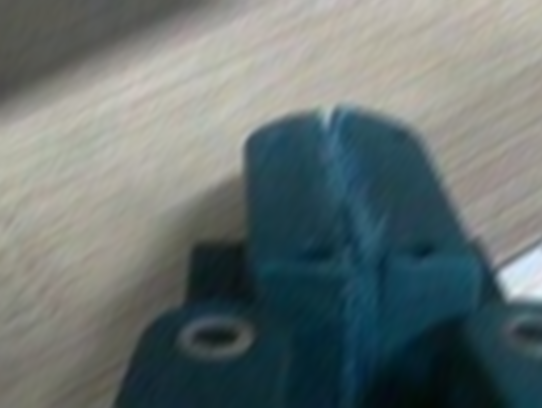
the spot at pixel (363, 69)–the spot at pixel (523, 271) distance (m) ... 0.037
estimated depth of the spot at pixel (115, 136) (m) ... 0.130
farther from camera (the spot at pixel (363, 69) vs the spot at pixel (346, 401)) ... spot at pixel (363, 69)
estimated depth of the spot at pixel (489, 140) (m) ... 0.125
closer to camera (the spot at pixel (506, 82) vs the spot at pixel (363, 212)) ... spot at pixel (363, 212)
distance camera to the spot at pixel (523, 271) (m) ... 0.115
